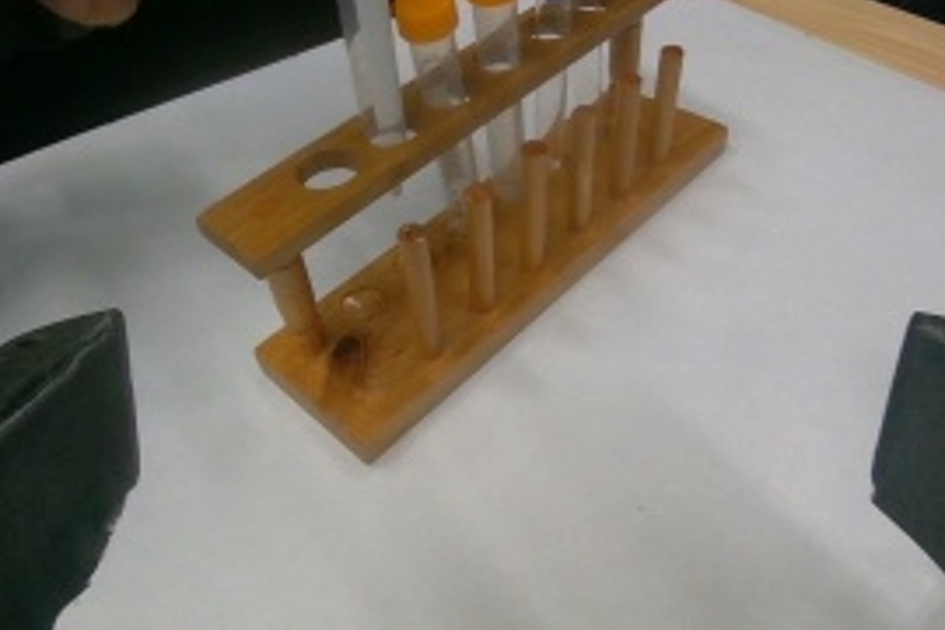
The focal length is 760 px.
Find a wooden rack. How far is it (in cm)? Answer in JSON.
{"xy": [372, 351], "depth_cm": 29.4}
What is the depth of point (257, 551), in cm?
25.6
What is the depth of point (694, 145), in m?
0.36
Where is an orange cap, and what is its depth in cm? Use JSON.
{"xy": [425, 1], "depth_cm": 25.0}
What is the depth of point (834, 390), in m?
0.27
